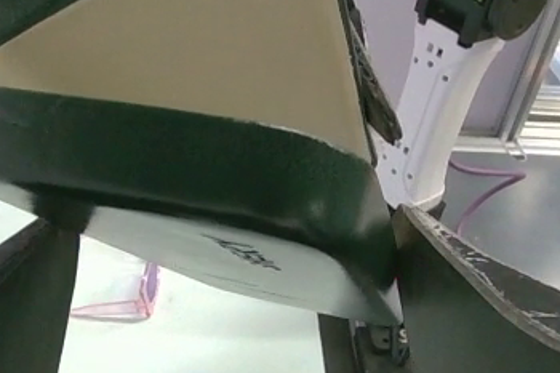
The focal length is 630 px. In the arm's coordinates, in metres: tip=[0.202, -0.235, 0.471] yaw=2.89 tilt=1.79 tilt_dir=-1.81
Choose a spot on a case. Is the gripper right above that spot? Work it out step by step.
Case: pixel (189, 47)
Going straight down, the gripper lands at: (234, 205)
Gap right in the picture ≈ -0.009 m
Gap up in the picture ≈ -0.016 m, ignoring height (the point only appears above the landing spot because of the viewpoint)
Picture right, in the arm's axes = (cos(yaw), sin(yaw)) = (cos(2.89), sin(2.89)) = (-0.969, 0.249)
Picture up, in the arm's axes = (-sin(yaw), cos(yaw)) = (-0.249, -0.969)
Move = gap right × picture right + gap up × picture up = -0.009 × (-0.969, 0.249) + (-0.016) × (-0.249, -0.969) = (0.013, 0.013) m
Target = tip + move = (0.202, -0.235) + (0.013, 0.013) = (0.215, -0.222) m
Distance to move = √(0.013² + 0.013²) = 0.018 m
Lined up (within 0.02 m)? 0.018 < 0.02, so yes
